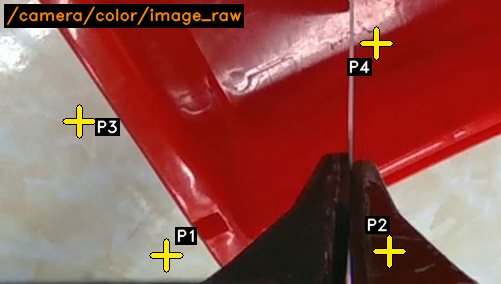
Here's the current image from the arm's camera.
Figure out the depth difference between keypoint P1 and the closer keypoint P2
By about 176 mm.
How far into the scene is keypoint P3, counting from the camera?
The camera is 228 mm from keypoint P3.
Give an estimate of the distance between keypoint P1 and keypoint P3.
approx 69 mm
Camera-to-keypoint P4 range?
The camera is 222 mm from keypoint P4.
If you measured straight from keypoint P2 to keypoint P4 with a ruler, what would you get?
Around 145 mm.
